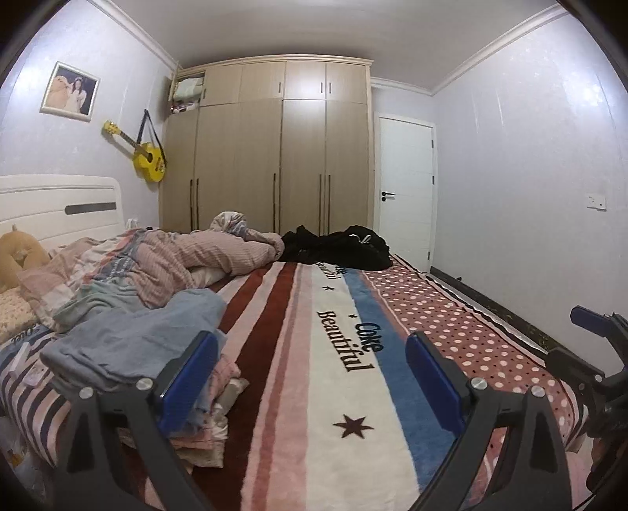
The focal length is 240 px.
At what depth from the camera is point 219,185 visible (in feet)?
6.856

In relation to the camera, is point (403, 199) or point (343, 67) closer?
point (343, 67)

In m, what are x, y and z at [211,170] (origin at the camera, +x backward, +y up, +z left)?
(-2.049, 0.911, 0.976)

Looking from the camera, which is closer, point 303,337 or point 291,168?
point 303,337

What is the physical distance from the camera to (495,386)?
0.305 metres

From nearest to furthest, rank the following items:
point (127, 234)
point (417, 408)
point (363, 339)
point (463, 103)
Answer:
point (417, 408), point (363, 339), point (127, 234), point (463, 103)

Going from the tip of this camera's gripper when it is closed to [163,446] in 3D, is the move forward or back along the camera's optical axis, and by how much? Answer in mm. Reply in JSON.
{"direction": "back", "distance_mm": 88}

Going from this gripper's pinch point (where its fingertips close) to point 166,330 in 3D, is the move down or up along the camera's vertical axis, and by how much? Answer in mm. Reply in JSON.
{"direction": "down", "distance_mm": 51}

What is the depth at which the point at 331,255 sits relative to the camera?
48.67 inches

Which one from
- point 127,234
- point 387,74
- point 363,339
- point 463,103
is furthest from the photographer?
point 387,74

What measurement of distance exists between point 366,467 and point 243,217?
1.341 metres

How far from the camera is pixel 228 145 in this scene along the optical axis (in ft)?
6.566

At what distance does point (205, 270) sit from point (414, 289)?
2.689 feet

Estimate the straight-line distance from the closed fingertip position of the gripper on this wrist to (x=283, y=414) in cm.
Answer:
27.0

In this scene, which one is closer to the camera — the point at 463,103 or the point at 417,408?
the point at 417,408

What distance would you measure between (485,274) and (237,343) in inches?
91.66

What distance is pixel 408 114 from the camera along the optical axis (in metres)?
2.516

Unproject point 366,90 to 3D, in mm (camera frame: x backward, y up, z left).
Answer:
(-1931, 1757, -546)

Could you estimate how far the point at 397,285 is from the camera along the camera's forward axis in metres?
0.911

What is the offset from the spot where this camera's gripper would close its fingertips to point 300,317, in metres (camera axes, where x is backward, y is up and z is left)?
(-0.531, -0.113, 0.034)

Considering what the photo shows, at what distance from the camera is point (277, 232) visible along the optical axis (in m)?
2.222

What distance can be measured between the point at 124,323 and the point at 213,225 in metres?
1.033

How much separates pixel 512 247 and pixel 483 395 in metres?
2.201

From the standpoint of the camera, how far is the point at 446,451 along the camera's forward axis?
0.214 meters

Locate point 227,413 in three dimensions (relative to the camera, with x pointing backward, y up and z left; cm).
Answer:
(-30.2, -22.8, 13.1)

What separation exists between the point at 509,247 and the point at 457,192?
3.332ft

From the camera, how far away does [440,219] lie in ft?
9.013
